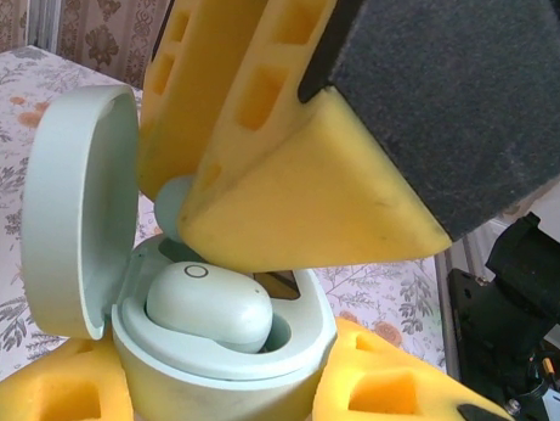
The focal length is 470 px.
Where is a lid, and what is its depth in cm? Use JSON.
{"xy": [80, 201], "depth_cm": 6.6}
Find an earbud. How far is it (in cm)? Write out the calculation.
Position in the image: (204, 301)
Opposite edges: (152, 284), (271, 323)
Apparent size = √((271 - 152)² + (323 - 284)²) = 125 px
Actual size ≈ 2.1 cm
Distance = focal length · actual size / apparent size = 470 · 2.1 / 125 = 7.9 cm
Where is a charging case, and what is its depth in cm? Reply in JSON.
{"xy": [210, 396], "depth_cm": 7.1}
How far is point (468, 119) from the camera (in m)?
0.063
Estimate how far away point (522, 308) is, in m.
0.432
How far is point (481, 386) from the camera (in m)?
0.416
